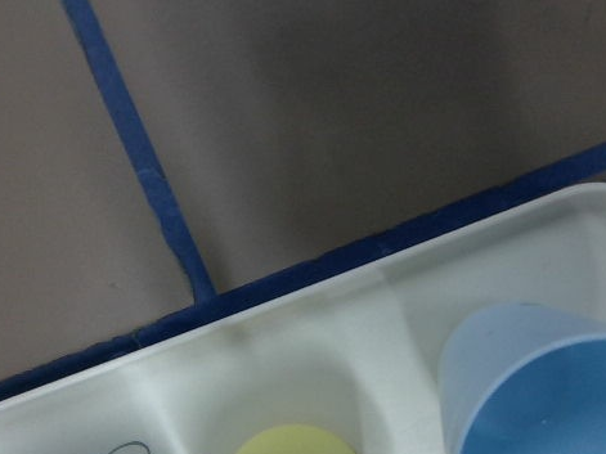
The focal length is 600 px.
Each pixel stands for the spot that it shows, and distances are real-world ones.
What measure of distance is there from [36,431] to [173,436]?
0.053 metres

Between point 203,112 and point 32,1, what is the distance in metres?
0.072

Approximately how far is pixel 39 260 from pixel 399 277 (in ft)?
0.450

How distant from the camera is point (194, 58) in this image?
22.3cm

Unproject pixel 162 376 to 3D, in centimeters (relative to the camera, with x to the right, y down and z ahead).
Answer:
(-5.4, 5.8, 23.2)

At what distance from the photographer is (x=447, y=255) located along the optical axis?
0.223 meters

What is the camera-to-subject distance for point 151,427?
0.768 ft

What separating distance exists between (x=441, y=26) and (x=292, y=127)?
0.215 ft

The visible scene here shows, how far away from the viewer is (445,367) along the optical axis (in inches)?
8.66

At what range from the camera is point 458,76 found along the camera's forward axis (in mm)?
220

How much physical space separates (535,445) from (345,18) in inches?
6.80

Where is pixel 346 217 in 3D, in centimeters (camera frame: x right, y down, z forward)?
(1.7, -0.3, 22.6)

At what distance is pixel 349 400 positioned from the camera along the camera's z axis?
0.230 m

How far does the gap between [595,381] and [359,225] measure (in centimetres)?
10.3

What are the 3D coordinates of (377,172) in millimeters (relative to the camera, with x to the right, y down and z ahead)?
(28, -20, 224)

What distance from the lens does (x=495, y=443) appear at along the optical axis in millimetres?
219

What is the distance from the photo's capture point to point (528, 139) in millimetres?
221

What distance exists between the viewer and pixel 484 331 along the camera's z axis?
21.2 centimetres
